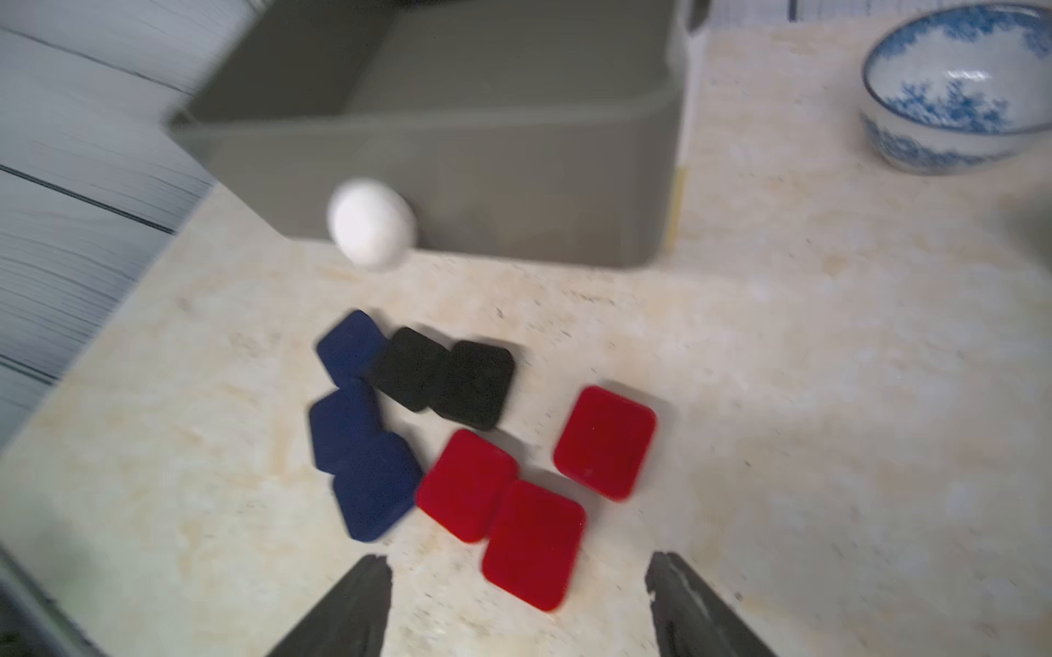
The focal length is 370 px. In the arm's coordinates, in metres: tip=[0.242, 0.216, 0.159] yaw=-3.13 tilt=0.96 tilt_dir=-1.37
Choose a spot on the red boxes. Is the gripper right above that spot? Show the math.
Red boxes: at (466, 484)
Where the gripper would land: (584, 552)
Error right in the image ≈ -0.072 m
Error up in the image ≈ 0.036 m
Image right, in the arm's axes = (cos(yaw), sin(yaw)) = (cos(-3.13), sin(-3.13)) = (-1.000, -0.012)
Image up, in the arm's axes = (-sin(yaw), cos(yaw)) = (0.012, -1.000)
Move = error right · image right + error up · image up = -0.072 · (-1.000, -0.012) + 0.036 · (0.012, -1.000) = (0.072, -0.035) m
New position = tip + move = (0.242, 0.216) + (0.072, -0.035) = (0.314, 0.181) m
Distance to move = √(0.072² + (-0.035)²) = 0.080 m
Lined up (within 0.02 m)? 0.080 ≥ 0.02, so no
